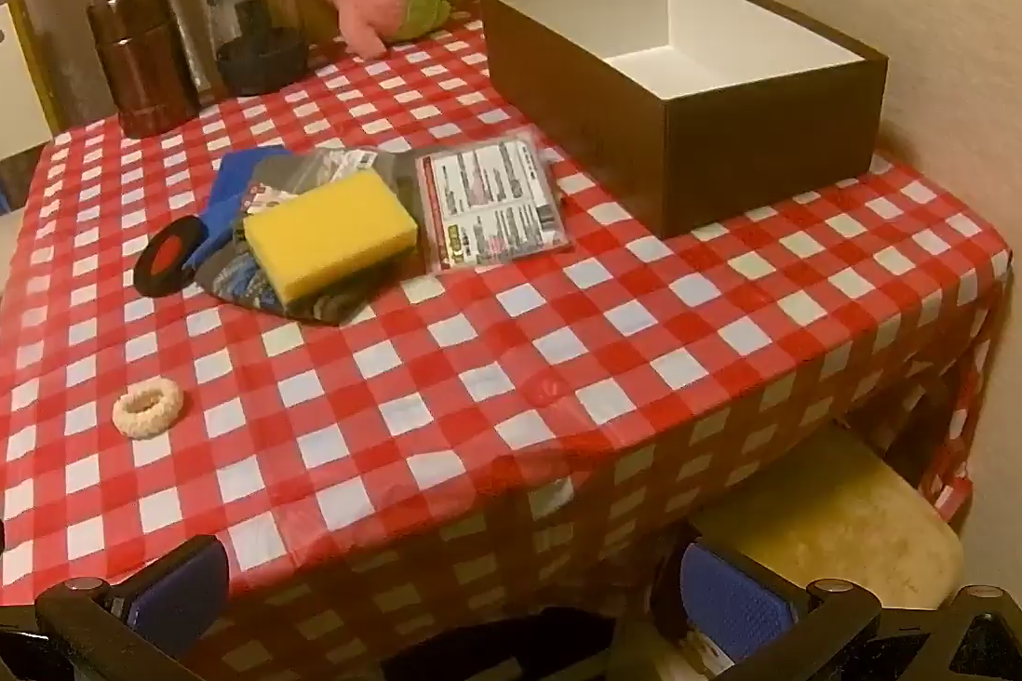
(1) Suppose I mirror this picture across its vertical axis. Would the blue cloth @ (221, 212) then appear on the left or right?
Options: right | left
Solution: right
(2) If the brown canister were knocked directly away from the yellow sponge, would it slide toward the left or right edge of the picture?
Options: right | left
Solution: left
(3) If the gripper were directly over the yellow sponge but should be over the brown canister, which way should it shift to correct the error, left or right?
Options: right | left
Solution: left
